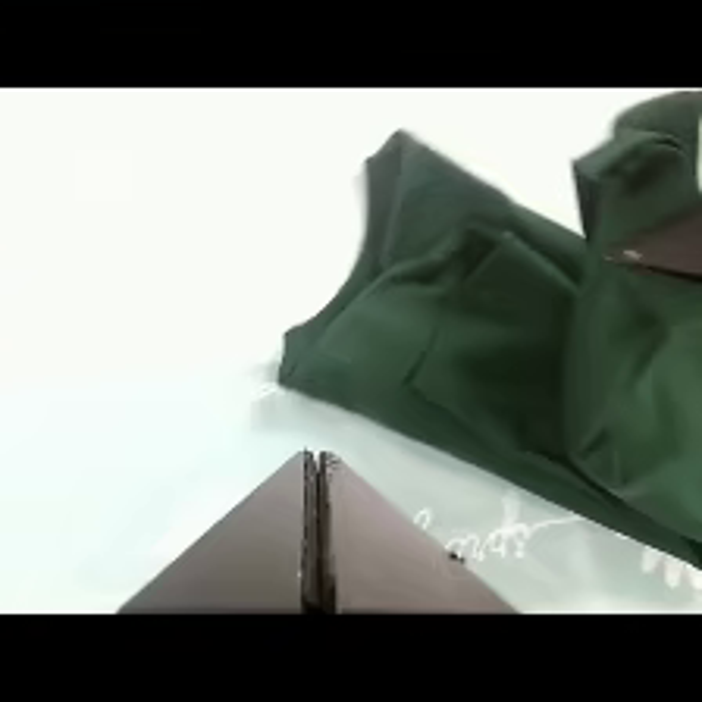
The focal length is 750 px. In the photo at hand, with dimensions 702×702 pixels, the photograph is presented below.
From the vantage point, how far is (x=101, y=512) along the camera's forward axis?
17.63 inches

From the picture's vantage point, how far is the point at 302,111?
20.70 inches

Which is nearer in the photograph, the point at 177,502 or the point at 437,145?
the point at 177,502

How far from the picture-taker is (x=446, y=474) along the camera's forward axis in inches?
19.67

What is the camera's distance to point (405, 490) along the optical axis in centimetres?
49.2

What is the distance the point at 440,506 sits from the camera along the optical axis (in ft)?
1.622

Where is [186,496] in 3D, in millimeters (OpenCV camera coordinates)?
(-86, 82, 461)

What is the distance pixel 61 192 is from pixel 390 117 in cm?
23.3

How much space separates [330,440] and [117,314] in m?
0.157

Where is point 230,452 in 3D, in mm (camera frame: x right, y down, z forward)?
(-61, 56, 472)

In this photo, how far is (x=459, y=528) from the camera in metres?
0.494

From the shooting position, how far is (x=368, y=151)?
531 millimetres

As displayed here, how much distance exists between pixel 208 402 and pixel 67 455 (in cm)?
9.0

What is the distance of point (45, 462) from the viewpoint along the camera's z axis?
0.447 m

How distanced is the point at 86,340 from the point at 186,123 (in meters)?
0.162

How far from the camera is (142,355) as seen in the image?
47.3 cm

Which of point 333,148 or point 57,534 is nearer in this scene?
point 57,534

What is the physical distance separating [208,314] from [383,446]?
0.143m

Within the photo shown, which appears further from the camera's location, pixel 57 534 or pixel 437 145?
pixel 437 145

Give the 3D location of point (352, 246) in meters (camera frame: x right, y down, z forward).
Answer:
(0.017, -0.080, 0.516)

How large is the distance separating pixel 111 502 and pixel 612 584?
334mm
